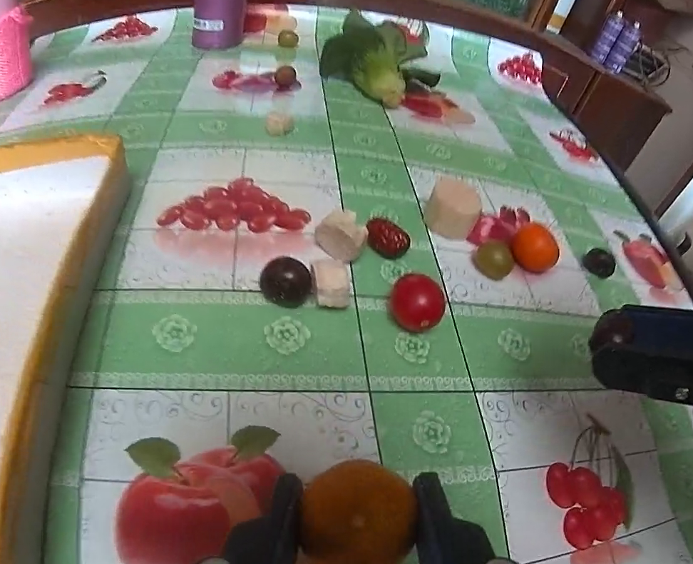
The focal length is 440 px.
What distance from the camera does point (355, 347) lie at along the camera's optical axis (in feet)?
0.735

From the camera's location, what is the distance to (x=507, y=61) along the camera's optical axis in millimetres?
584

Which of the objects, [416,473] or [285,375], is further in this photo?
[285,375]

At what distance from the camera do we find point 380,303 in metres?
0.247

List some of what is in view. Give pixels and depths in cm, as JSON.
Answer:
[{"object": "tablecloth", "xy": [247, 338], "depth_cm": 21.5}, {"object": "white tray", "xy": [27, 308], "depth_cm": 19.7}]

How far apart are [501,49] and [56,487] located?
2.360ft

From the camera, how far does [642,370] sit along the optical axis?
5.01 inches

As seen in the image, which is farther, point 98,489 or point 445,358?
point 445,358

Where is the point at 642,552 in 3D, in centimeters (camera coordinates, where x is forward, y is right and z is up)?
(17.1, 17.1, -14.3)

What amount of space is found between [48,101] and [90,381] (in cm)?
34.5

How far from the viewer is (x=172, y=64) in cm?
42.1

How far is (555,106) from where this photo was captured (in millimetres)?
569

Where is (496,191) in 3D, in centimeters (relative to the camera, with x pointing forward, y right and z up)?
(35.8, 12.7, 8.2)

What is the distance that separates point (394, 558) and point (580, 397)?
0.631 ft

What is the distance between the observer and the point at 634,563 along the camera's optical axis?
0.544 ft

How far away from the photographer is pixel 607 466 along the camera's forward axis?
205 mm

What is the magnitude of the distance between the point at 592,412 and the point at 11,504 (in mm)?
296

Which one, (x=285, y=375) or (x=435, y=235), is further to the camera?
(x=435, y=235)
